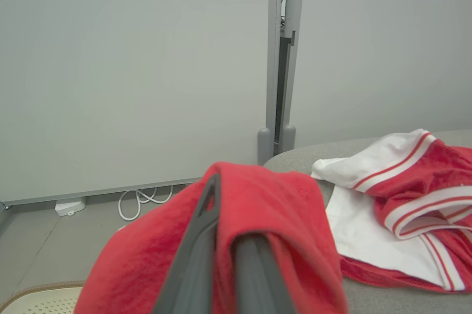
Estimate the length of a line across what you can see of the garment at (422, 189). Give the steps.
Physical size ≈ 15.5 cm
Opposite edges: (422, 130), (422, 288)
Size in pixels = 288 - 130 = 158 px
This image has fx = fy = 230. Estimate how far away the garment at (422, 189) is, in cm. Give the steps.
Distance from the camera = focal length * physical size / size in pixels = 230 * 15.5 / 158 = 22.6 cm
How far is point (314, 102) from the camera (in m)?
0.676
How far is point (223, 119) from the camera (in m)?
0.683
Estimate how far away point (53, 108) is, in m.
0.610
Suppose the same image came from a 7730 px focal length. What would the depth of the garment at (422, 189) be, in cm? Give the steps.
Distance from the camera = focal length * physical size / size in pixels = 7730 * 15.5 / 158 = 758.3 cm
